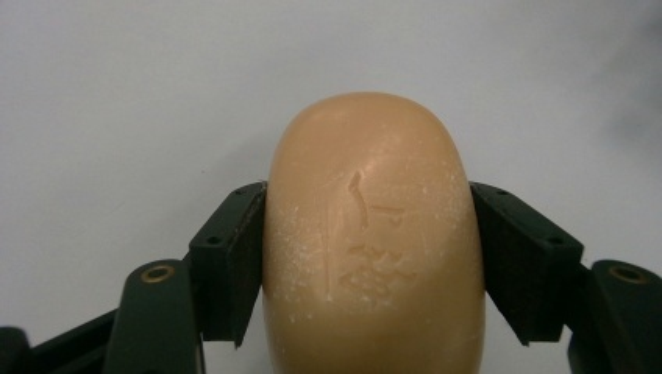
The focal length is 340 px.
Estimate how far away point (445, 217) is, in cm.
7.9
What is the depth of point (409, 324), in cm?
7.0
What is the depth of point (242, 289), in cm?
7.5
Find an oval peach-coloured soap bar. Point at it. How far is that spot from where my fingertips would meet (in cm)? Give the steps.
Where the fingertips would meet: pixel (361, 206), depth ≈ 11.2 cm
Oval peach-coloured soap bar: pixel (375, 295), depth ≈ 7.1 cm
Ahead = object depth - fingertip depth = 7.1 - 11.2 = -4.1 cm
Right of the fingertips ≈ -0.1 cm
Down from the fingertips ≈ 1.6 cm
Total distance = √(ahead² + right² + down²) = √((-4.1)² + (-0.1)² + 1.6²) = 4.4 cm
